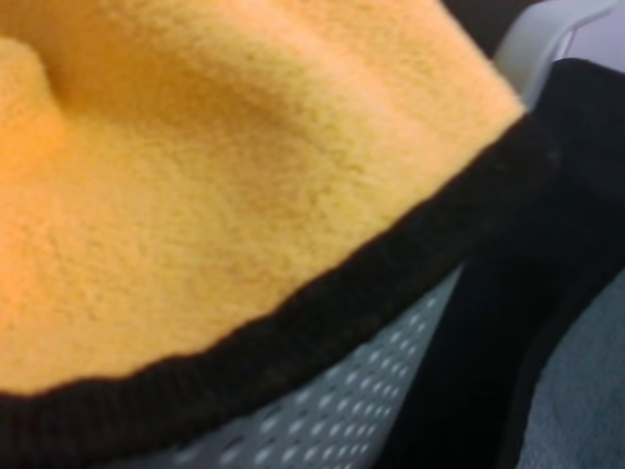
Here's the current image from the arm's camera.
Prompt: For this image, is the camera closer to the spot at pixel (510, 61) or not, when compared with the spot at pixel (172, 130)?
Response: no

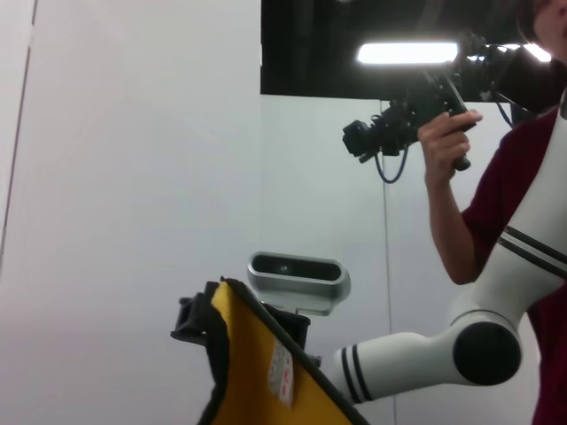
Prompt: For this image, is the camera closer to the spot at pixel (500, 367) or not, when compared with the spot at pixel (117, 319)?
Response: yes

